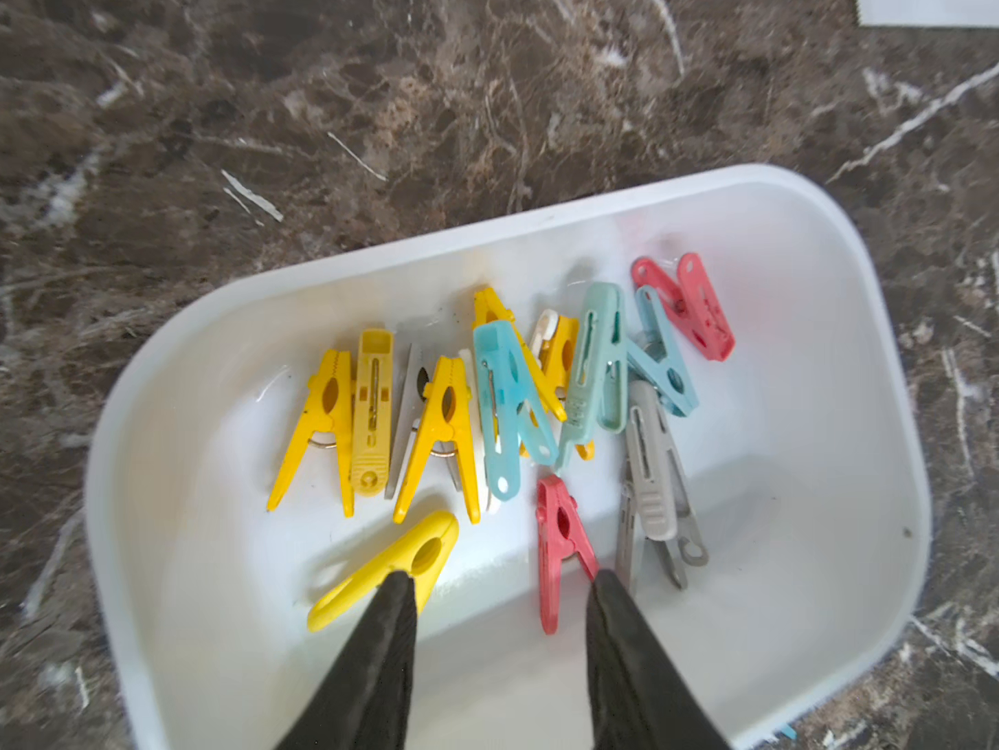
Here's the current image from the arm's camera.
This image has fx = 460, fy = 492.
- Which side of the fingers is the storage box at pixel (794, 495) on, and how far over? A rough figure will do. Write numbers in words.
- right five inches
- Tool tip moves 2 inches along its heading. Still short of the storage box at pixel (794, 495) afterwards?
- yes
